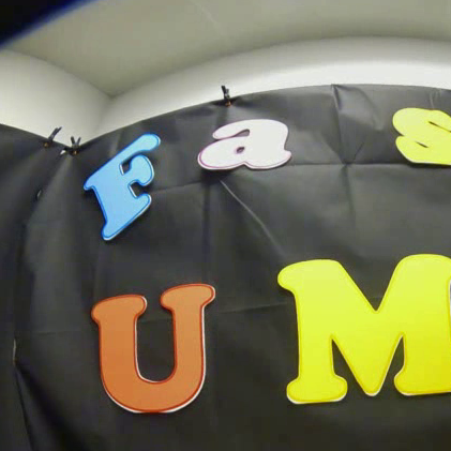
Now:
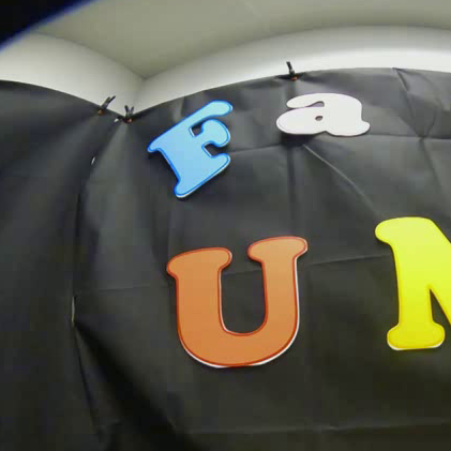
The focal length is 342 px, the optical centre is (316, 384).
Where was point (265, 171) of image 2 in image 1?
[182, 212]
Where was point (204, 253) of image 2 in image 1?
[122, 300]
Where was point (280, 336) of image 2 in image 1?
[188, 385]
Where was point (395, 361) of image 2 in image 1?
[297, 413]
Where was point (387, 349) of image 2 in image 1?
[287, 402]
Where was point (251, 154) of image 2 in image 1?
[171, 194]
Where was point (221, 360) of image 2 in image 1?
[137, 405]
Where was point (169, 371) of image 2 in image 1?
[94, 412]
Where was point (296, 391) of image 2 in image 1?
[202, 438]
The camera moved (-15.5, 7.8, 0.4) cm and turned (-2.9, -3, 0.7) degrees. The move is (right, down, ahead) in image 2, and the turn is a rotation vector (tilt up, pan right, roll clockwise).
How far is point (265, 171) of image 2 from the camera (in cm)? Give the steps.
In image 1: (182, 212)
Lens distortion: too large to triangulate
Depth by eye: about 62.8 cm
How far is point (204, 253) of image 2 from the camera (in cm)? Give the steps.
In image 1: (122, 300)
Lens distortion: too large to triangulate
Depth by eye: about 66.4 cm
